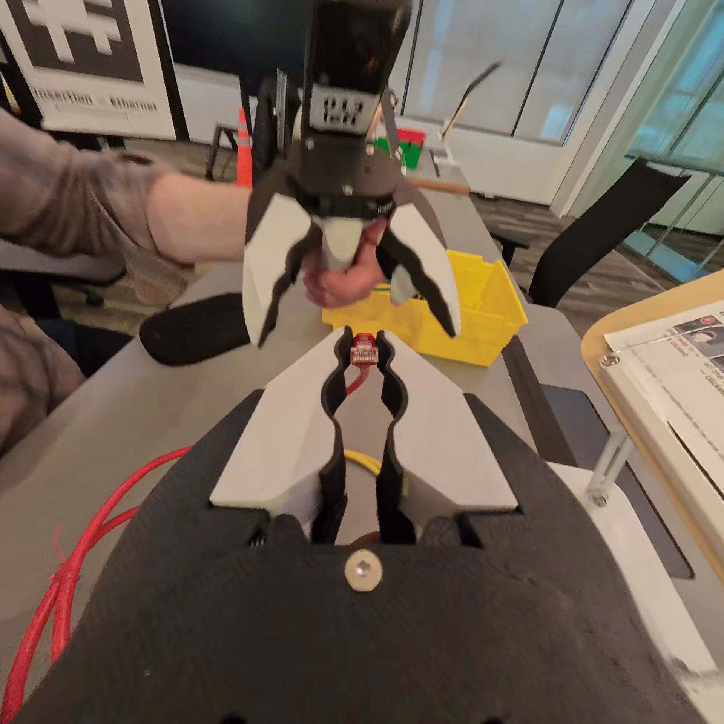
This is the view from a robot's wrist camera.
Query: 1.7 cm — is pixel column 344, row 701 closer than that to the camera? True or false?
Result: False.
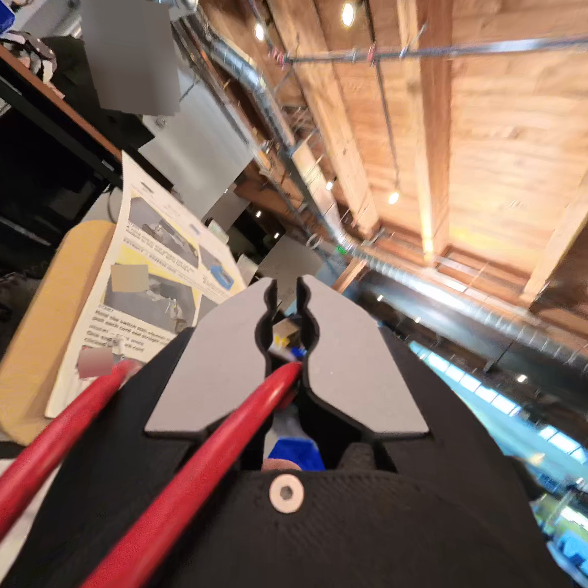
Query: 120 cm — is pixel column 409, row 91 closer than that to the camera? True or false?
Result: False.
